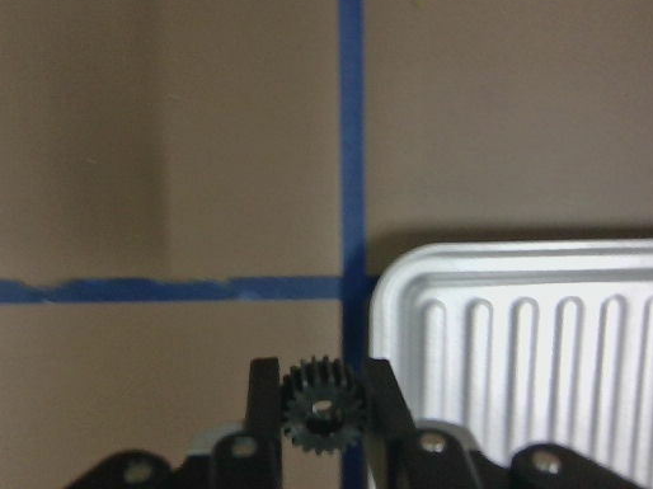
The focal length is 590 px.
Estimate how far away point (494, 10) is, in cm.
23.5
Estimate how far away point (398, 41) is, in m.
0.233
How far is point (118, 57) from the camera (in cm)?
22.4
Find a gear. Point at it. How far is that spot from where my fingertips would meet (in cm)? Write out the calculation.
Where the fingertips would meet: at (320, 396), depth ≈ 16.0 cm
Gear: at (323, 400), depth ≈ 13.7 cm
Forward = object depth - fingertip depth = 13.7 - 16.0 = -2.3 cm
Right of the fingertips ≈ -0.1 cm
Down from the fingertips ≈ -0.7 cm
Straight-line distance = sqrt(forward^2 + right^2 + down^2) = sqrt((-2.3)^2 + (-0.1)^2 + (-0.7)^2) = 2.4 cm
